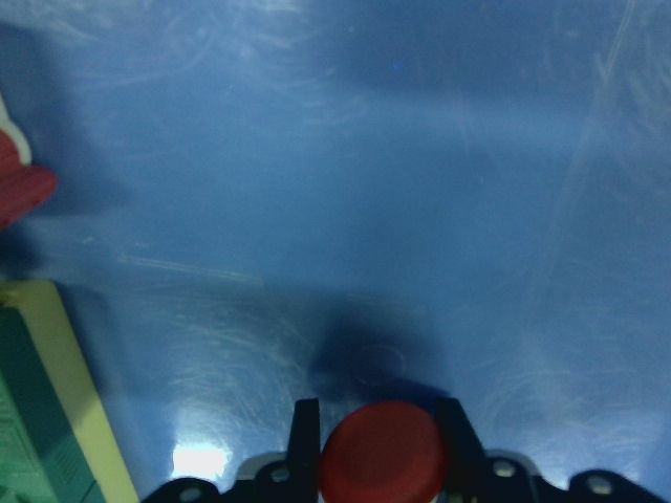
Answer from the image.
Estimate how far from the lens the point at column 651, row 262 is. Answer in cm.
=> around 12.6 centimetres
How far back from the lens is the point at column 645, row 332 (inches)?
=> around 5.4 inches
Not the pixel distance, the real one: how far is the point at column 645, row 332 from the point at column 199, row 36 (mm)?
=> around 139 millimetres
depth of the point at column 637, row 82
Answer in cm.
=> around 10.6 centimetres
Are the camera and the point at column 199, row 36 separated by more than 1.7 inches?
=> yes
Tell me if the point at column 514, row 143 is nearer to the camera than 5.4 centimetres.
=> no
